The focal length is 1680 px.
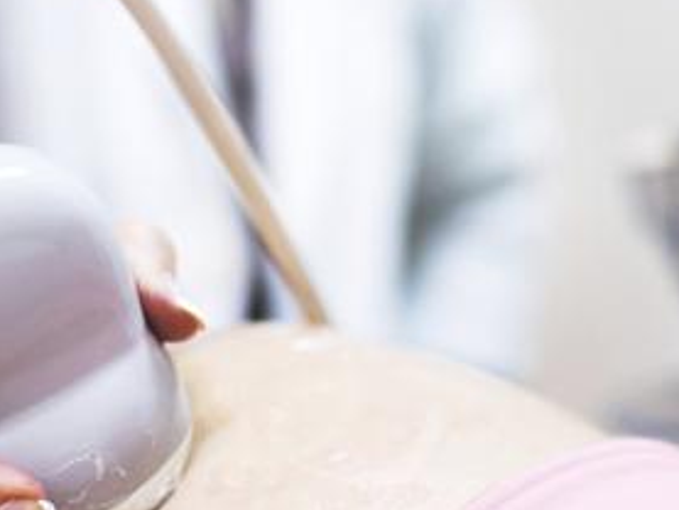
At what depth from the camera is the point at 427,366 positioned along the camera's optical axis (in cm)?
47

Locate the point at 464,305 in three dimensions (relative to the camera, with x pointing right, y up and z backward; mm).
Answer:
(91, -37, -1246)

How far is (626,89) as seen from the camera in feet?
5.08

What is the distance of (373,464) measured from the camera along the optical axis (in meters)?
0.42

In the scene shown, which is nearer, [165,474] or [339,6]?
[165,474]

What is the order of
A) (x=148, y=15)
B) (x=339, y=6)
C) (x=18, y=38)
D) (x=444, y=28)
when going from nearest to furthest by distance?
(x=148, y=15) → (x=18, y=38) → (x=339, y=6) → (x=444, y=28)

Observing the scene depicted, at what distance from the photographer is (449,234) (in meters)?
1.30

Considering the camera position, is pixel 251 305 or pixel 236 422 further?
pixel 251 305

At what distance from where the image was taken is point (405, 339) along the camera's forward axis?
1239 mm

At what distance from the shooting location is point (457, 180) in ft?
4.33

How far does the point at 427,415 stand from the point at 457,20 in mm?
906

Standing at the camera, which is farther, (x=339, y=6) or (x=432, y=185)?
(x=432, y=185)

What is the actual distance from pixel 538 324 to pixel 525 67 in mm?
315

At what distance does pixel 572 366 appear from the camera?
1.57 m

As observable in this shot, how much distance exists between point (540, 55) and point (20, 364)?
4.01ft

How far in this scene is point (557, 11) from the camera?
1.56 metres

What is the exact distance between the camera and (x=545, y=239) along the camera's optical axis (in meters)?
1.56

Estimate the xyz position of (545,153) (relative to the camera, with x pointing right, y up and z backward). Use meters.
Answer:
(0.17, 0.09, -1.43)

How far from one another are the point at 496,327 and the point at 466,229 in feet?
0.30

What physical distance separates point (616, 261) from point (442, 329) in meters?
0.38

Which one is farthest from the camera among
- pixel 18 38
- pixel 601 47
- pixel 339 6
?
pixel 601 47

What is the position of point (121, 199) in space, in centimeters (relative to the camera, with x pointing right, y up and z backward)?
(-12, 3, -92)
